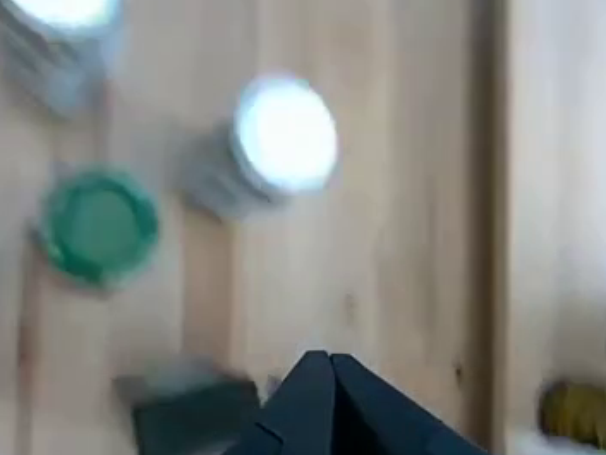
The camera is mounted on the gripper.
<question>I'm curious, is the green-lidded jar at (x=98, y=220) narrower than 2 cm?
(A) Yes (B) No</question>
<answer>(B) No</answer>
<question>To get the green-lidded jar at (x=98, y=220) over to the white-lidded jar at (x=261, y=163), would it have to go right or left in the image?
(A) left (B) right</question>
<answer>(B) right</answer>
